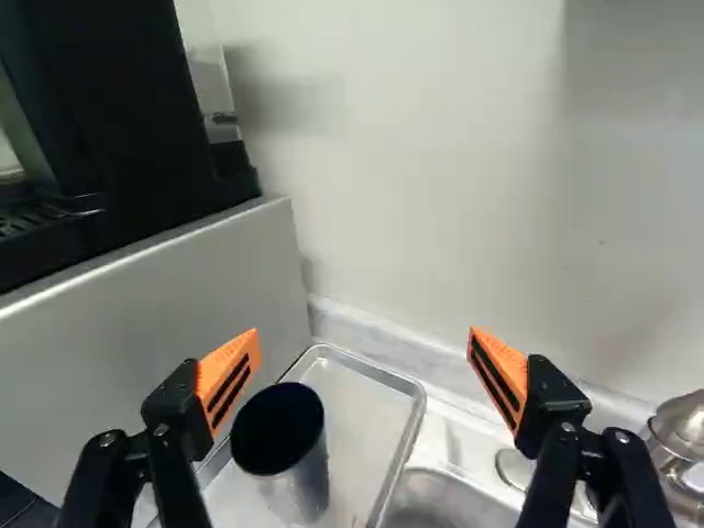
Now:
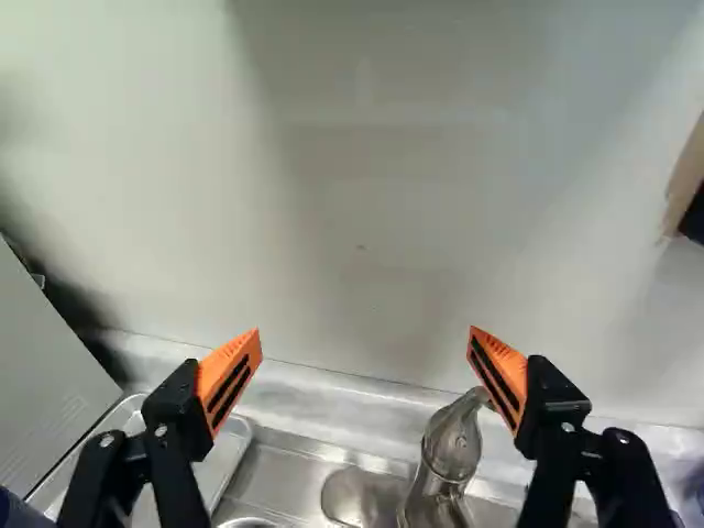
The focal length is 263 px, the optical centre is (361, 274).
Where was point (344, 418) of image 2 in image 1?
hidden
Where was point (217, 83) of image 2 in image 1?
[520, 100]
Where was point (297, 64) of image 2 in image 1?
[606, 89]
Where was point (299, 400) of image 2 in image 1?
[468, 377]
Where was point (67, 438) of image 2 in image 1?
[282, 368]
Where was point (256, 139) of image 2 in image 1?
[536, 145]
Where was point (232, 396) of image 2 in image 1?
on the gripper
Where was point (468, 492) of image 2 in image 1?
hidden
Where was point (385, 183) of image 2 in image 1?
[653, 189]
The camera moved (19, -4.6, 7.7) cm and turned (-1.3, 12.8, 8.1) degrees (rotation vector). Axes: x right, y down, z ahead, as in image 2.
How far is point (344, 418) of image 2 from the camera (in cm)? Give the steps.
Same point in image 1: hidden, so can't triangulate
Depth by eye ≈ 38.6 cm
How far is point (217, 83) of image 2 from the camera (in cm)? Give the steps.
Same point in image 1: (520, 100)
Lens distortion: small
Without the rotation = (520, 100) rotated by (1.3, -12.8, -8.1) degrees = (427, 92)
Shift in x = 427 − 217 = 210 px
Pixels from centre = 427 − 361 = 66 px
Depth = (focal length × move right − pixels from centre × move ahead) ÷ shift = (263 × 19 − 66 × 7.7) ÷ 210 = (4997 − 508.2) ÷ 210 = 4488.8 ÷ 210 = 21.4 cm
